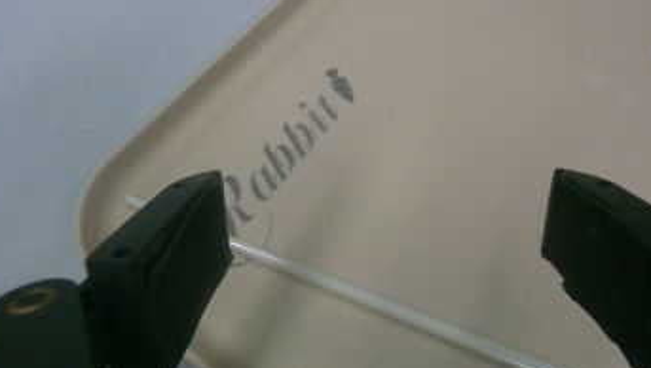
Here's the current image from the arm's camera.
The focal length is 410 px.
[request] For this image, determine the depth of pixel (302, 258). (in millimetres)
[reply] 167 millimetres
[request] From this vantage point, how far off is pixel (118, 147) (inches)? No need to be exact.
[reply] 7 inches
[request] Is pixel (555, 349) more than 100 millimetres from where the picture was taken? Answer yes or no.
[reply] yes
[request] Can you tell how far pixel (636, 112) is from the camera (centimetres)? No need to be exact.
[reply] 21 centimetres
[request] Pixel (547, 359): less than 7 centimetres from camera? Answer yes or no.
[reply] no
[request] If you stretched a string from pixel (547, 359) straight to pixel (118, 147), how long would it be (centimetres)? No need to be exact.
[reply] 19 centimetres
